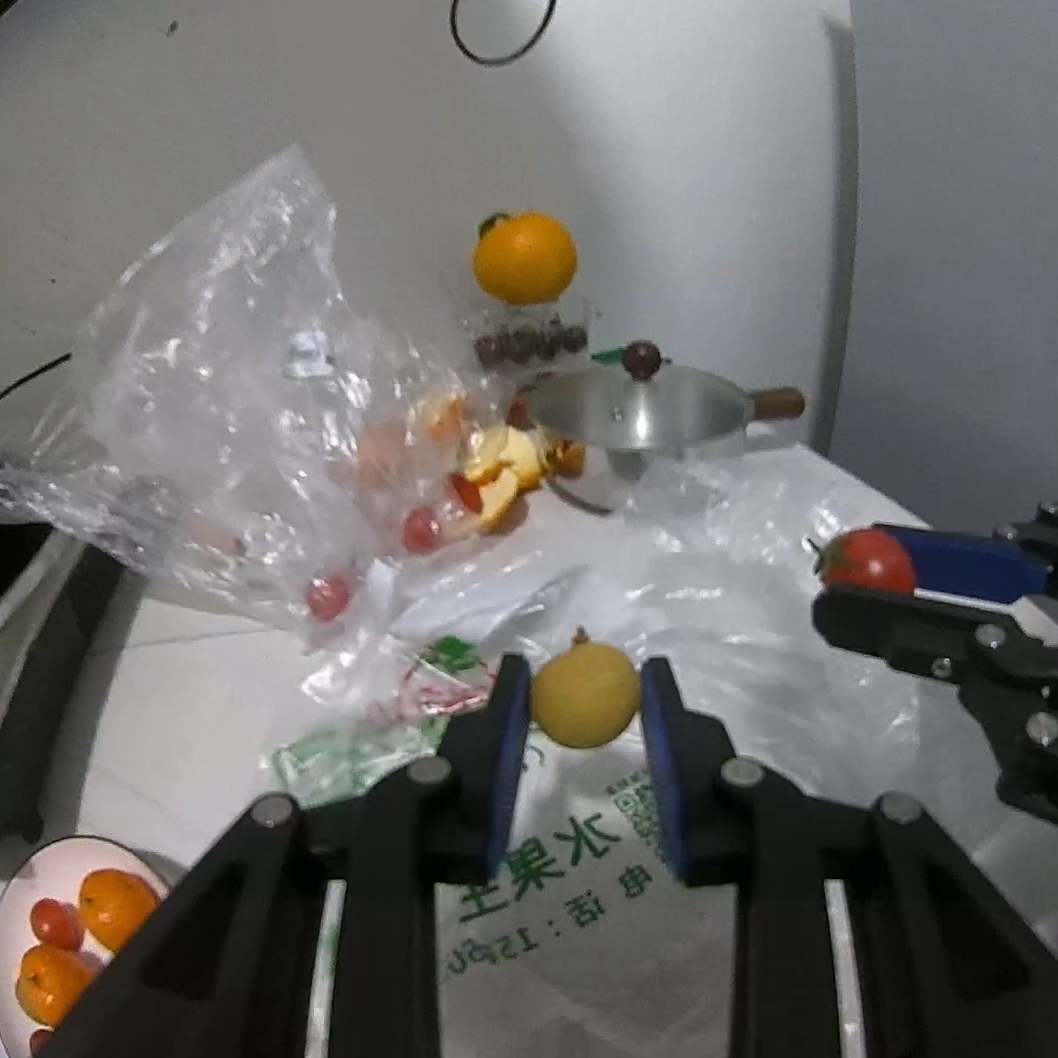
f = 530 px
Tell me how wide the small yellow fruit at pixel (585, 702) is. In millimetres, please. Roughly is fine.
Just about 25 millimeters.
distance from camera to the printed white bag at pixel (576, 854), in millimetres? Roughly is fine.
181 millimeters or so.
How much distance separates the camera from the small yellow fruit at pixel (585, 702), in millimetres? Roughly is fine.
108 millimeters from the camera.
